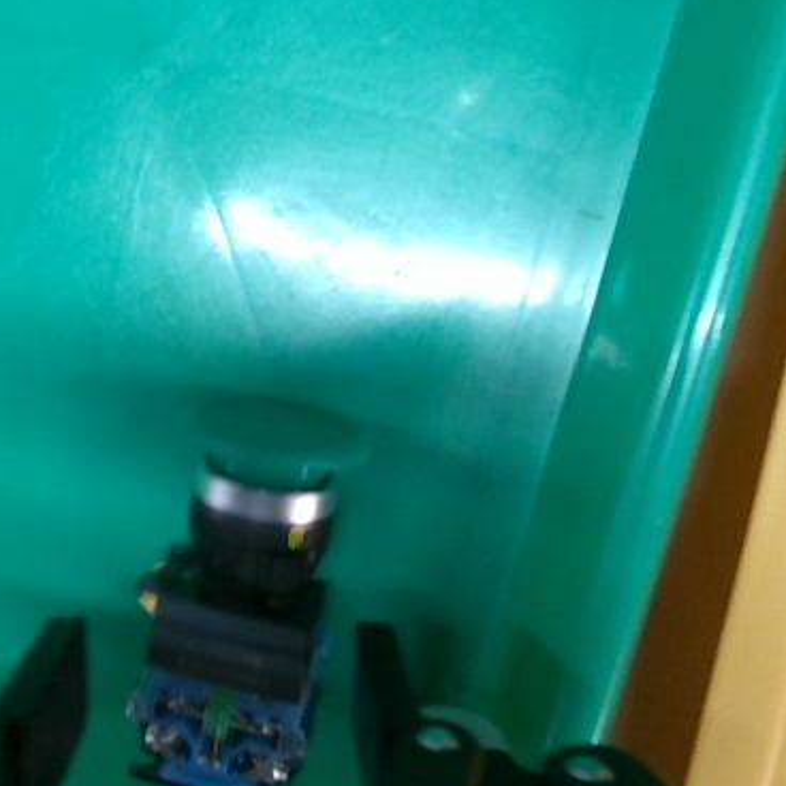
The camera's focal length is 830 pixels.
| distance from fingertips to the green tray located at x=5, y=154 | 12.5 cm |
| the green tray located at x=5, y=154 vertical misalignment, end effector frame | 10.5 cm up |
